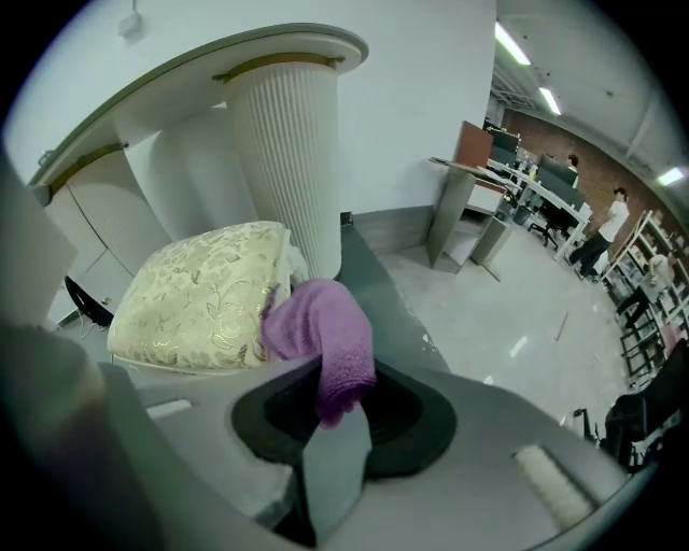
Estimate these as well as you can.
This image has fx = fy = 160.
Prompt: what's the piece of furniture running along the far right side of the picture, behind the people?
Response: it's a shelving rack with things on it.

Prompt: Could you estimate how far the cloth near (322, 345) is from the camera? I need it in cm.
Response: 10.0

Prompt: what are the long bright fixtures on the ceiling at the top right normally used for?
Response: lighting up the room

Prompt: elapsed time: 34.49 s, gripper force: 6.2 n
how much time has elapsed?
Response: 34.49 s have elapsed.

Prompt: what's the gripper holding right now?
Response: a purple cloth

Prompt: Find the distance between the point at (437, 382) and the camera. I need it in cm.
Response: 6.2

